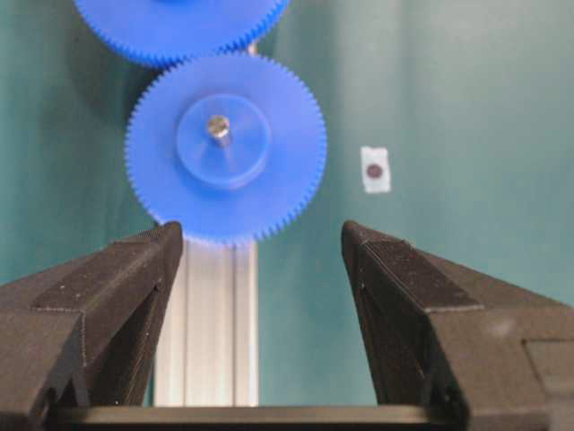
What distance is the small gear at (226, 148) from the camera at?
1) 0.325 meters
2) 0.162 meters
1)
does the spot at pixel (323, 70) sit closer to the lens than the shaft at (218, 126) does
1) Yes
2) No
2)
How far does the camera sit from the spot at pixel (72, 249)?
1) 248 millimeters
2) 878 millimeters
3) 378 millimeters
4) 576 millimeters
3)
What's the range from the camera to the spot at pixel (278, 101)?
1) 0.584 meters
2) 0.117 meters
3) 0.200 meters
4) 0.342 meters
4)
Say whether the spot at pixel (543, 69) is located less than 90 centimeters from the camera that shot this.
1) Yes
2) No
1)
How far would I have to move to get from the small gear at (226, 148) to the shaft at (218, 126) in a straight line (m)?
0.017 meters
